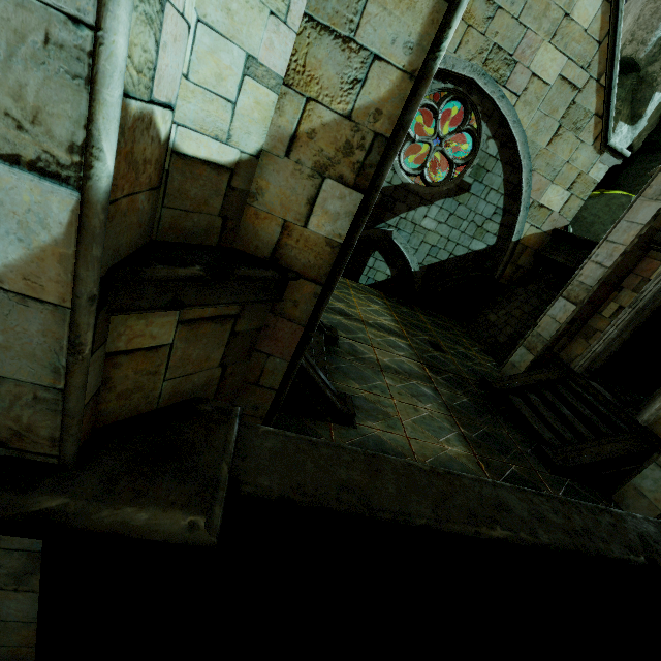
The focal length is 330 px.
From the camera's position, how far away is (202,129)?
2045 millimetres

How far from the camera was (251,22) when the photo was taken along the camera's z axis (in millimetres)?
1901

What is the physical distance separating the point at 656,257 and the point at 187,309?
1017 centimetres

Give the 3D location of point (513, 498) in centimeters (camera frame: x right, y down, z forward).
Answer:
(206, 189, 372)

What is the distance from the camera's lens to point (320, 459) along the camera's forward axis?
3.04 meters

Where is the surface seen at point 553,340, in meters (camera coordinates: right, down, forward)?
(5.95, 0.26, 8.84)

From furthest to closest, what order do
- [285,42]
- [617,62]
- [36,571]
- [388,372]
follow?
[617,62] → [388,372] → [36,571] → [285,42]

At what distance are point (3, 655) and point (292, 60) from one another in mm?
5825

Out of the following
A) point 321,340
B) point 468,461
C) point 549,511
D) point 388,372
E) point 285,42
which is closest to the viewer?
point 285,42

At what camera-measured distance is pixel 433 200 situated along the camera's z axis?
36.2 ft

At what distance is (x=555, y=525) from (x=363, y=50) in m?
4.80

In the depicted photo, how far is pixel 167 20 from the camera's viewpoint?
146 centimetres

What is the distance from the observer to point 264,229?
2697 millimetres

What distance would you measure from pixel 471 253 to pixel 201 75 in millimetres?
11864

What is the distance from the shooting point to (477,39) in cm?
902

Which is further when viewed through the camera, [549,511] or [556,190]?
[556,190]

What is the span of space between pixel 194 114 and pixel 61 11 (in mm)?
904

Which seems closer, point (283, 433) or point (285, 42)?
point (285, 42)

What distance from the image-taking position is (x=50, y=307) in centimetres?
157

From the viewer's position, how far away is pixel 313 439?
3.21 metres

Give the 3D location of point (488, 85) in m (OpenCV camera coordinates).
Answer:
(4.54, -7.07, 9.53)

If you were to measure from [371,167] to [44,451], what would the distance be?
9.53ft
